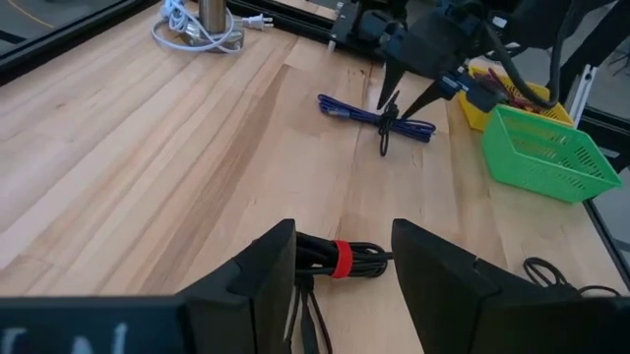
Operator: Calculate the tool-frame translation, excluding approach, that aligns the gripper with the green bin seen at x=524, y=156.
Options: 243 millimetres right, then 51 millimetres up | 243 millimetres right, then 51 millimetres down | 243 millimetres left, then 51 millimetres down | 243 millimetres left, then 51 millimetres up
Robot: 243 millimetres right, then 51 millimetres down
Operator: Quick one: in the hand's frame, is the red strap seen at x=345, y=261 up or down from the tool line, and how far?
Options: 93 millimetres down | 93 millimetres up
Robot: 93 millimetres down
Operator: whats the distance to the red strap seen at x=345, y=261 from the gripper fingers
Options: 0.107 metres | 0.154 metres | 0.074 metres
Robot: 0.154 metres
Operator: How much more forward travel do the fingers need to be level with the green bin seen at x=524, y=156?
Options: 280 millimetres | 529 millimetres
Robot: 280 millimetres
